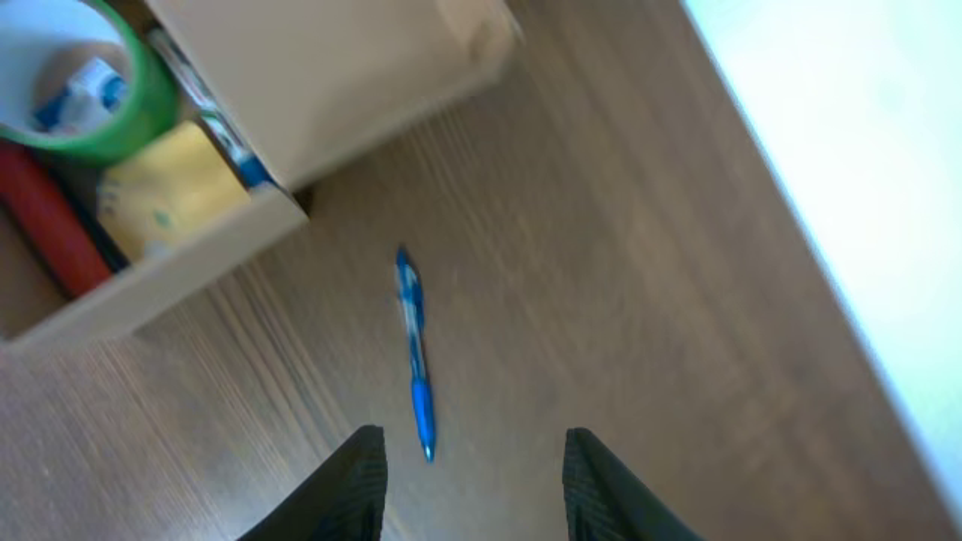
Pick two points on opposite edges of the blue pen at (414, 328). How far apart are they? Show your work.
Real span: about 14.6 cm
Opposite edges: (405, 251), (431, 460)
Span in the image = sqrt((431 - 405)^2 + (460 - 251)^2) = 211 px
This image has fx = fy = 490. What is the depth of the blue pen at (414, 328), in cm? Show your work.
Distance = focal length * real span / span in the image = 490 * 14.6 / 211 = 33.9 cm
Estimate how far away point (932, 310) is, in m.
0.349
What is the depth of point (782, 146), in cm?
38.5
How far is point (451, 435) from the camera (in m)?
0.342
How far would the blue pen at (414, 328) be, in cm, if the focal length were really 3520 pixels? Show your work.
Distance = focal length * real span / span in the image = 3520 * 14.6 / 211 = 243.6 cm
